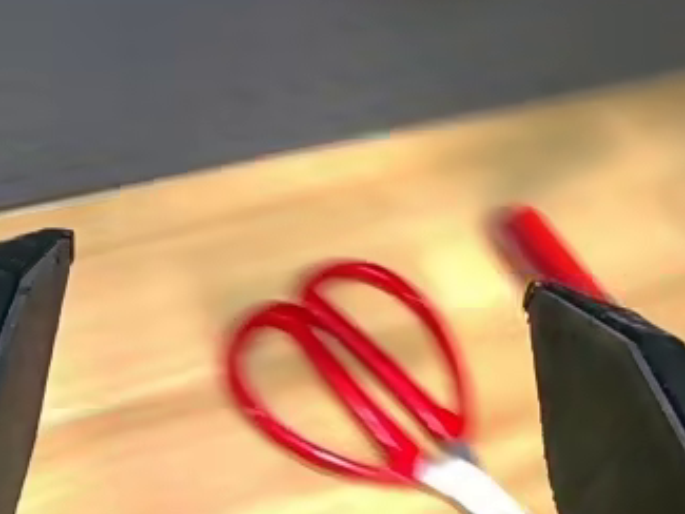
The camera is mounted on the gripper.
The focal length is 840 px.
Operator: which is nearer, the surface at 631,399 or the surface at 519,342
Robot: surface at 631,399
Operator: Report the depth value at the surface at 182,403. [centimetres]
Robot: 29.2
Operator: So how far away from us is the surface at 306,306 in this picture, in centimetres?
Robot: 31.9
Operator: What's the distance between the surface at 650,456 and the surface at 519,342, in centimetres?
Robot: 22.8
